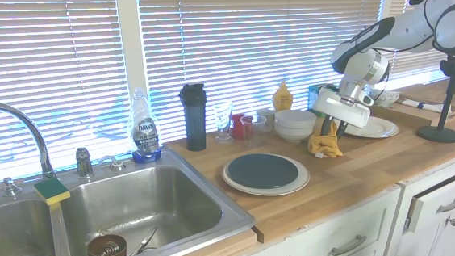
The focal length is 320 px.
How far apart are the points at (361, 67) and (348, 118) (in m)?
0.195
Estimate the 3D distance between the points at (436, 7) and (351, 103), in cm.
41.5
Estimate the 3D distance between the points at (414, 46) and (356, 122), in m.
0.352
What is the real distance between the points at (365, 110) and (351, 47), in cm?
26.4
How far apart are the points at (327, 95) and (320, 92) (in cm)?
2.7
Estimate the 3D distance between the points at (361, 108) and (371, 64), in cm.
18.1
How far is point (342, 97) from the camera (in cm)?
110.4
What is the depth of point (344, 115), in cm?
111.6
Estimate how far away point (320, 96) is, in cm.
110.3
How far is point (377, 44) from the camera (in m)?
0.868
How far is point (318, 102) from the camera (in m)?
1.106
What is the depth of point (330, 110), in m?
1.111
